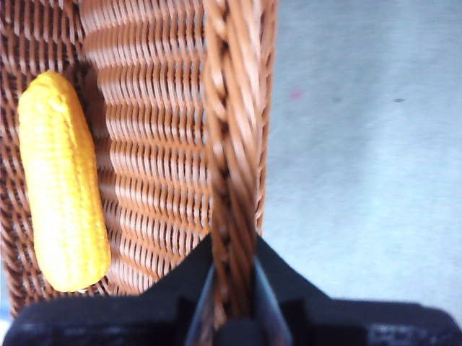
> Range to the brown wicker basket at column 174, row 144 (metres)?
The brown wicker basket at column 174, row 144 appears at a camera distance of 0.178 metres.
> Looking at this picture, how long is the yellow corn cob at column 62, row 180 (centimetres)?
At its longest, the yellow corn cob at column 62, row 180 measures roughly 13.4 centimetres.
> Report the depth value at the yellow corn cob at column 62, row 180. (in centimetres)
Relative to the camera, the yellow corn cob at column 62, row 180 sits at a depth of 19.4 centimetres.
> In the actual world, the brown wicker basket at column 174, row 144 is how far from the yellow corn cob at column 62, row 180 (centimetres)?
Measured in 3D, the distance from the brown wicker basket at column 174, row 144 to the yellow corn cob at column 62, row 180 is 7.4 centimetres.
